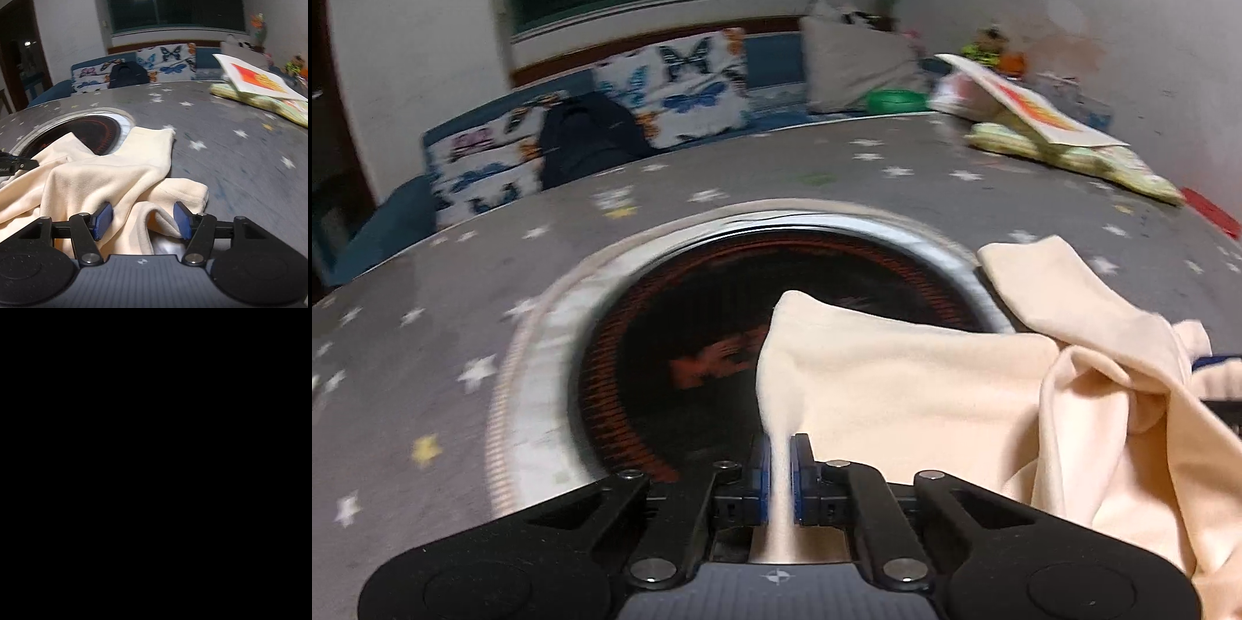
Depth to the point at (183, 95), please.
17 inches.

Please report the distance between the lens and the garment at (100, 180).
6 inches.

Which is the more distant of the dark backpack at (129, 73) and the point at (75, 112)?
The dark backpack at (129, 73).

